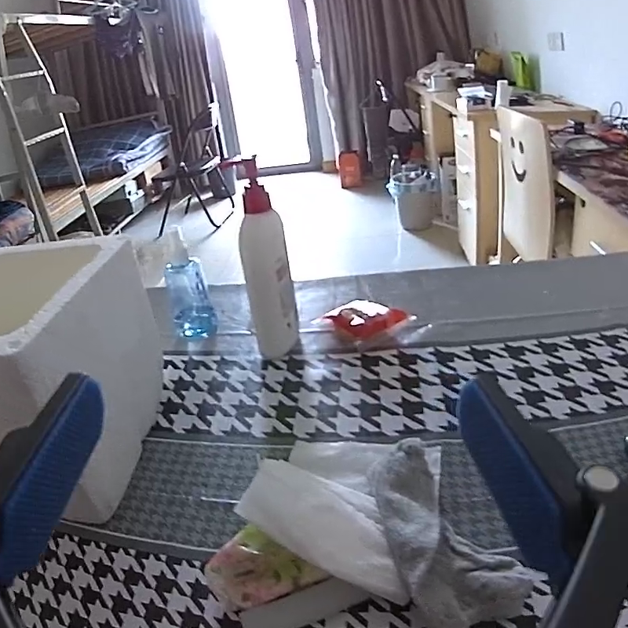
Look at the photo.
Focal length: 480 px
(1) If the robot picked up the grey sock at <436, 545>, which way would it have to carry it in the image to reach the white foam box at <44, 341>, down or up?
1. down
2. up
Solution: 2
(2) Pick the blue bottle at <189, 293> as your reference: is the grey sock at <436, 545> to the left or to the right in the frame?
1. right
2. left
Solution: 1
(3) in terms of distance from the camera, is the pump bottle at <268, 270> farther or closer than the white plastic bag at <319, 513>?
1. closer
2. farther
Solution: 2
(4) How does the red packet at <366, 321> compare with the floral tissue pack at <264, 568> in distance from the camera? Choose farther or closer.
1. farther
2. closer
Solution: 1
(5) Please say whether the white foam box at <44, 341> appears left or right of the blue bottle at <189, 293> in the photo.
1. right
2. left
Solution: 2
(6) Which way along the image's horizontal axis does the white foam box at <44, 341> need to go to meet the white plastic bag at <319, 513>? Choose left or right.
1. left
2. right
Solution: 2
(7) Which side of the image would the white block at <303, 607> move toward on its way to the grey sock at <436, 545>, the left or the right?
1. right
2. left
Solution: 1
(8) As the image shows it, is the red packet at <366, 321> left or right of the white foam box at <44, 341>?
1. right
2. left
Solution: 1
